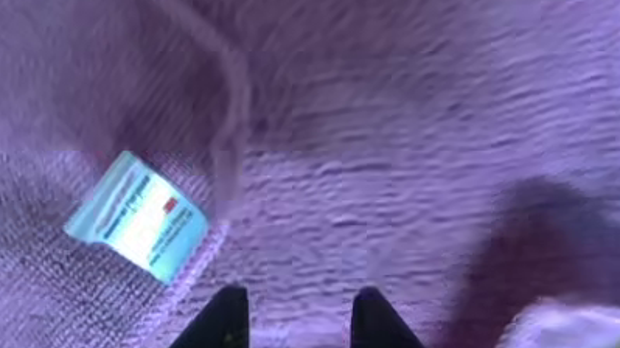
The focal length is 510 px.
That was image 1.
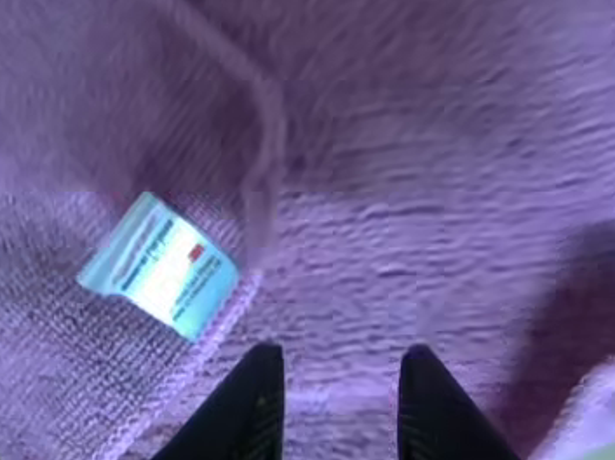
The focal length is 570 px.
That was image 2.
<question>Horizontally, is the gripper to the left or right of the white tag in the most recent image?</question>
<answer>Right.</answer>
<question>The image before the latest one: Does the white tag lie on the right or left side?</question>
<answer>Left.</answer>
